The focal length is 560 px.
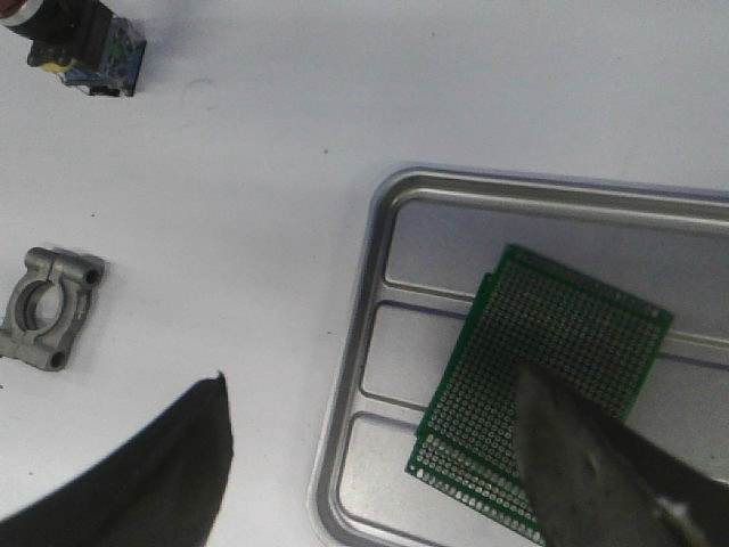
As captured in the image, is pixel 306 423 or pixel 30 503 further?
pixel 30 503

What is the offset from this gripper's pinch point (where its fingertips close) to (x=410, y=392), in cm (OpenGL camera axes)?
(1.6, -1.9, -10.1)

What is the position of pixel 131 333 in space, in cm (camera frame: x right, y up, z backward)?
(-10.6, -3.4, -26.1)

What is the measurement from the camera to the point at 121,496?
0.07 metres

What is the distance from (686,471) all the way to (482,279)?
0.474ft

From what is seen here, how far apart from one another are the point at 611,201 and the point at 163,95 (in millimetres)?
217

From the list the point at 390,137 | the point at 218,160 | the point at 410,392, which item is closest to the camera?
the point at 410,392

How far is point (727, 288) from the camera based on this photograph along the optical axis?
0.639 ft

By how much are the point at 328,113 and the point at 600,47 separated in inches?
4.60

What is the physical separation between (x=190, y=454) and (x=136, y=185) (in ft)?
0.70

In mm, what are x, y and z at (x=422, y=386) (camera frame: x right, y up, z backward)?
(24, -49, -217)

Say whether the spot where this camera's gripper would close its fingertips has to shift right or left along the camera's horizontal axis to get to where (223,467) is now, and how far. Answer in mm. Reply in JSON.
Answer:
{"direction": "left", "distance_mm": 30}

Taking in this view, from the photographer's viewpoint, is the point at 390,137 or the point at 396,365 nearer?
the point at 396,365

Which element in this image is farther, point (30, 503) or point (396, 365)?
point (30, 503)

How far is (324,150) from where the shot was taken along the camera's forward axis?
254 millimetres

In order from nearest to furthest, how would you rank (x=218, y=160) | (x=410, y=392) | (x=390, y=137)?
(x=410, y=392) < (x=390, y=137) < (x=218, y=160)

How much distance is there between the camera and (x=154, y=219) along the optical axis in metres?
0.27

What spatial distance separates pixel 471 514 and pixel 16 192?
0.28m

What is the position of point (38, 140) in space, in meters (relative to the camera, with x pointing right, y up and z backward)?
(-0.174, 0.065, -0.305)

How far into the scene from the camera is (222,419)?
0.367ft

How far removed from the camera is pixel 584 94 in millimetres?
225

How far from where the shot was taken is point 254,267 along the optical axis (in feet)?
0.82

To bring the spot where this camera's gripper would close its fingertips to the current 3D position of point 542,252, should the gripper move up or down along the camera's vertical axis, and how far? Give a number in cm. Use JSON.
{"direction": "up", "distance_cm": 3.5}

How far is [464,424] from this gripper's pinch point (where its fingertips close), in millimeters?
102

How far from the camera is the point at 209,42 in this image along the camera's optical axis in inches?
11.26

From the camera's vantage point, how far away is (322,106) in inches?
10.21

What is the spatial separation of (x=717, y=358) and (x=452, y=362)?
88 millimetres
